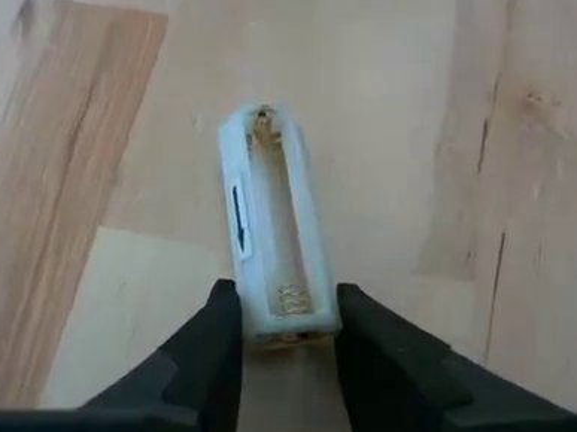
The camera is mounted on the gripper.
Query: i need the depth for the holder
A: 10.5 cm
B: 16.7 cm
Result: A
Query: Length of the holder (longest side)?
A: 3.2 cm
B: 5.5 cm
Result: B
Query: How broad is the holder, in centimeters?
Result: 2.0 cm
